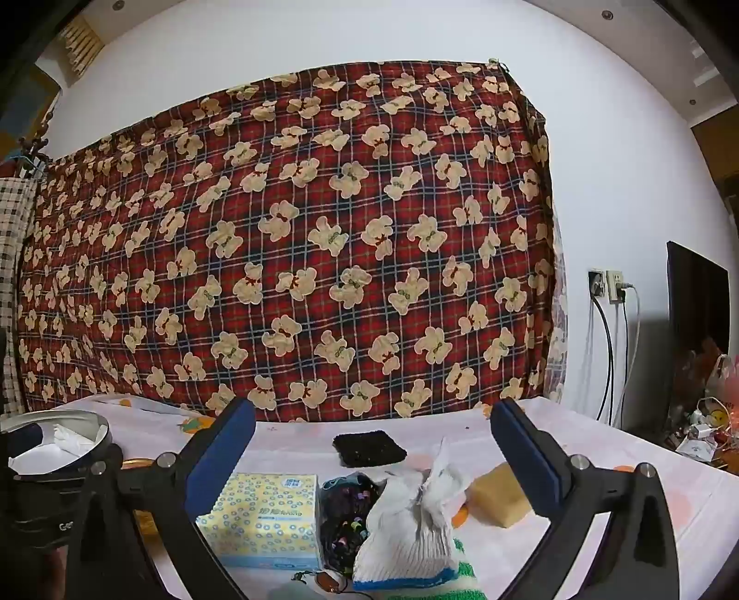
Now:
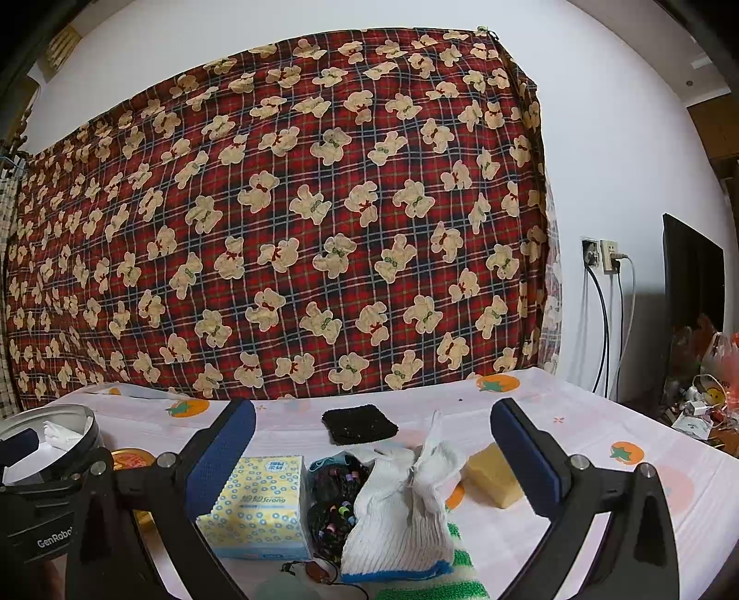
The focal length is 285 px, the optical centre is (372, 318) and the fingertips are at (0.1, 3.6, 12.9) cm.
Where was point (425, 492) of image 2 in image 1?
[433, 508]
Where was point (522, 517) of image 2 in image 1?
[523, 535]
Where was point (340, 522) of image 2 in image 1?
[351, 536]
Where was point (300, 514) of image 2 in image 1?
[315, 527]
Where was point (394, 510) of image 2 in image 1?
[403, 525]
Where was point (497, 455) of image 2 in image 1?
[501, 477]
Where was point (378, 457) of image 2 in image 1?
[389, 477]
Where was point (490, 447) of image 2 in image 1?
[494, 470]
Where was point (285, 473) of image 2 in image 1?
[301, 489]
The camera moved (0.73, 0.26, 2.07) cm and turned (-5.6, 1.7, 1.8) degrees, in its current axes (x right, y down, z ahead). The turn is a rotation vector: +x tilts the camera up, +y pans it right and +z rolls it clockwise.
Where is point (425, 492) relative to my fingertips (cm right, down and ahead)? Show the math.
Match in image 1: (433, 508)
Lens distortion: too large to triangulate
Depth: about 16.2 cm
Right of the camera: about 3.5 cm
Down from the camera: about 11.6 cm
Offset = (right, down, depth) - fingertips = (3.5, 11.6, 16.2) - (0.1, 3.6, 12.9) = (3.4, 8.0, 3.3) cm
Between the fingers? no
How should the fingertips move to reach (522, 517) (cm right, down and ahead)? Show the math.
Match in image 1: (523, 535)
Lens distortion: too large to triangulate
Depth: about 17.7 cm
Right of the camera: about 13.1 cm
Down from the camera: about 17.4 cm
Offset = (right, down, depth) - fingertips = (13.1, 17.4, 17.7) - (0.1, 3.6, 12.9) = (13.0, 13.8, 4.8) cm
Between the fingers? no
